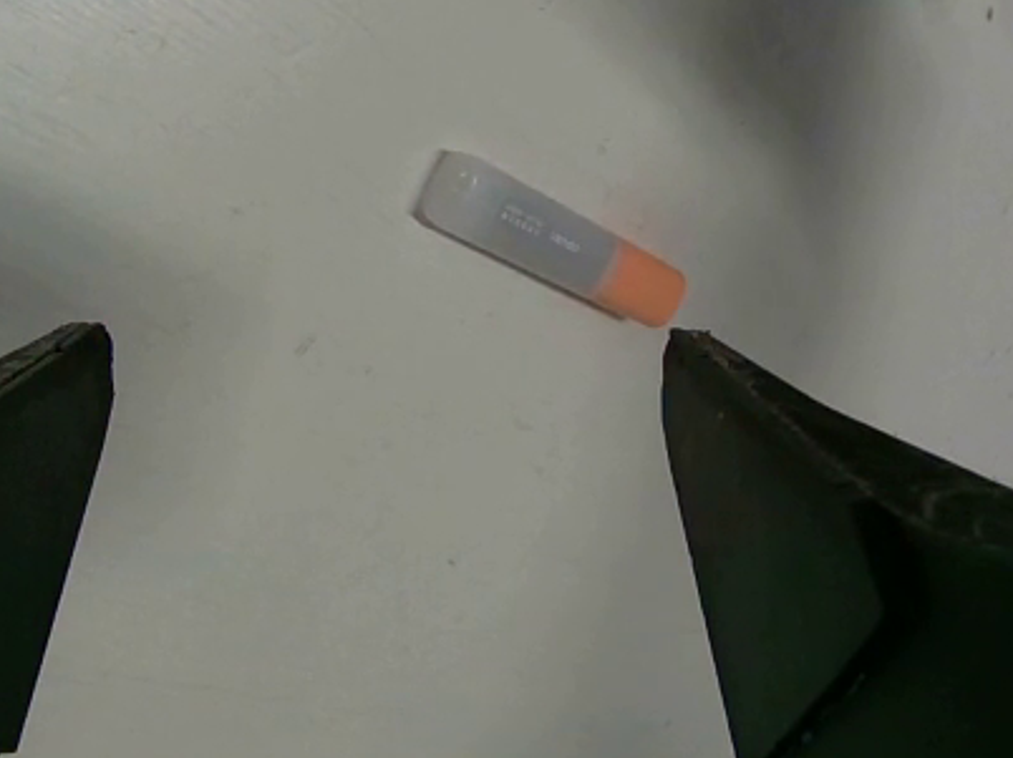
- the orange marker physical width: 2.4 cm
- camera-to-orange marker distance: 30.9 cm
